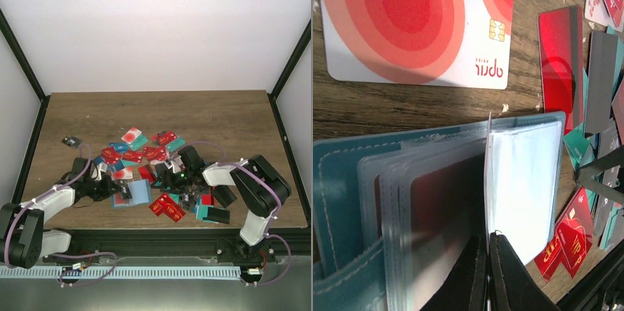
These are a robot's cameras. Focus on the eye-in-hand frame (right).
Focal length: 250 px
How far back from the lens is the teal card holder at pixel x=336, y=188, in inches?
3.3 in or so.

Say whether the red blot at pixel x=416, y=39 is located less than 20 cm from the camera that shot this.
yes

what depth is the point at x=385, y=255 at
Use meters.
Its depth is about 0.083 m.

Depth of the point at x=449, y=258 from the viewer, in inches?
Somewhere near 4.2 in.

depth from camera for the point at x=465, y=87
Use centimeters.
I'd estimate 11.7 cm.

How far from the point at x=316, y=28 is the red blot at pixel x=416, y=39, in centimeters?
3.2 cm

